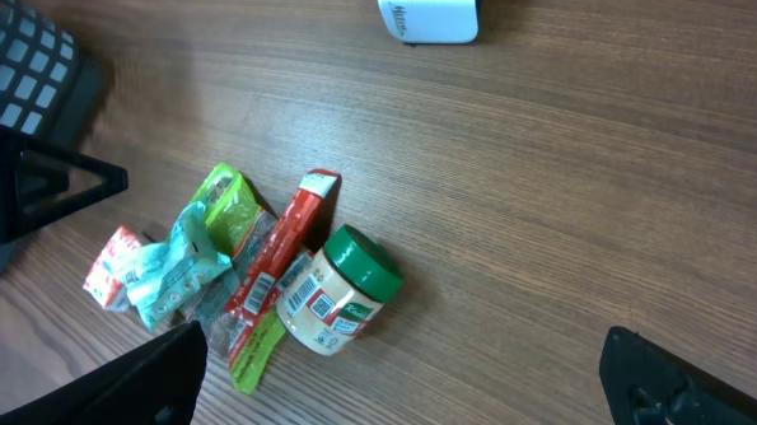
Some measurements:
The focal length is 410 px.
1. If the photo is flipped horizontally, on which side of the green packet at column 224, row 194 would the green lid at column 365, row 265 appear: right or left?
Left.
2. Which direction, left or right in the image, do you nudge the green packet at column 224, row 194 to move it nearer the green lid at column 365, row 265?
Right.
